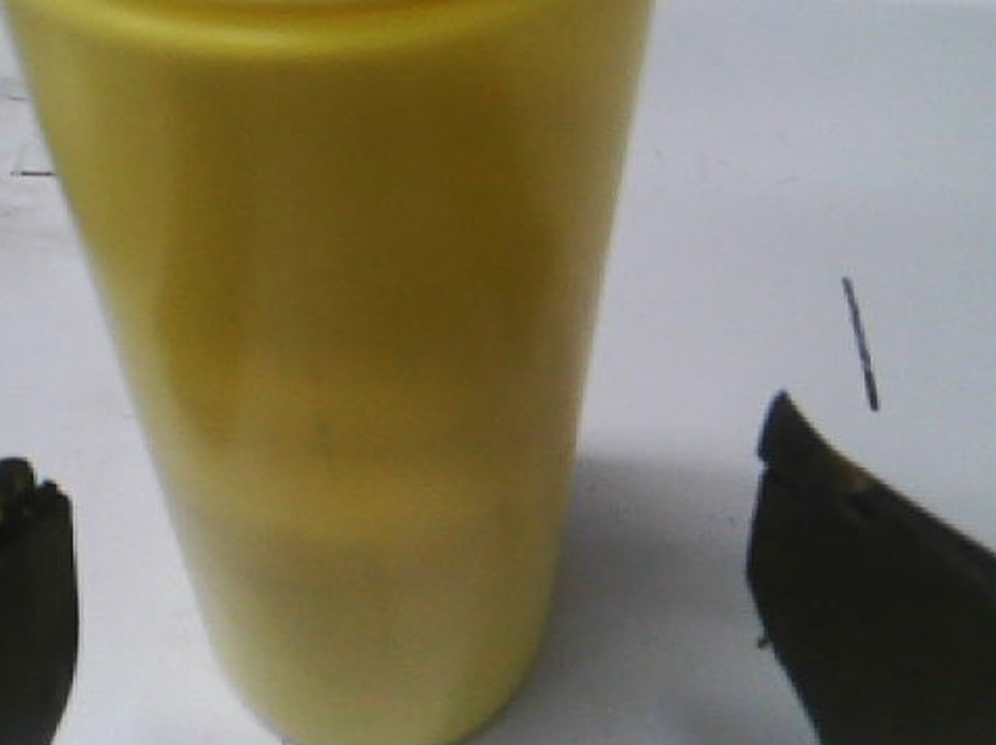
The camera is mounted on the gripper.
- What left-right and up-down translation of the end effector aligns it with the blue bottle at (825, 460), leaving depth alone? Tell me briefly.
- The camera can't see the blue bottle from here.
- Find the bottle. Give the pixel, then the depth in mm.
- (351, 184), 86 mm
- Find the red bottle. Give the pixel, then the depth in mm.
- I can't tell, because I don't see any red bottle.
